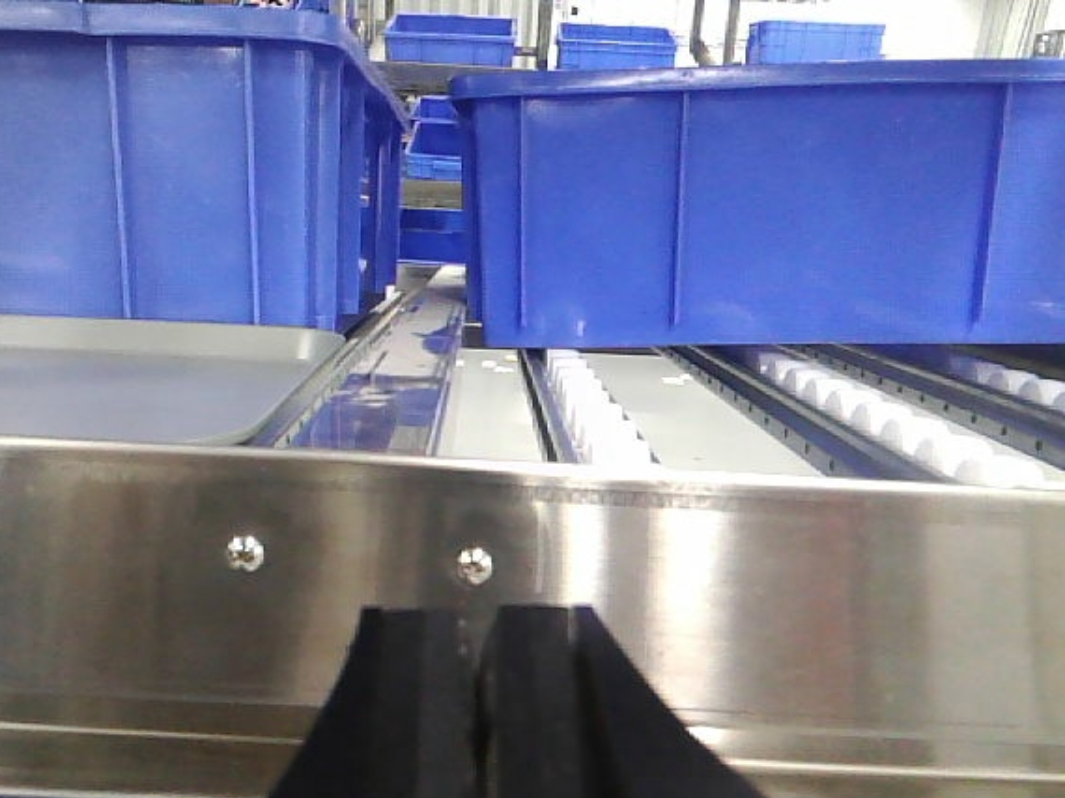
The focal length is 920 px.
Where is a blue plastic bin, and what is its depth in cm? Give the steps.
Position in the image: (854, 200)
Opposite edges: (758, 67), (761, 340)
Size in pixels = √((761 - 758)² + (340 - 67)²) = 273 px
Real size ≈ 16.7 cm
Distance from the camera = focal length · real size / size in pixels = 920 · 16.7 / 273 = 56.3 cm
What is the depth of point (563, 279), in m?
0.60
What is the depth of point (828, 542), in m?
0.23
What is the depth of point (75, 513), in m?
0.23
